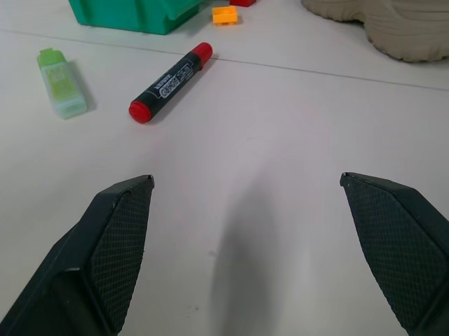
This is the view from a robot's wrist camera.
how wide would u say the red marker is
Answer in a sentence.
Measured across, the red marker comes to 0.019m.
How far from the camera would you say the red marker is? Answer in a sentence.
The z-distance from the camera to the red marker is 0.237m.
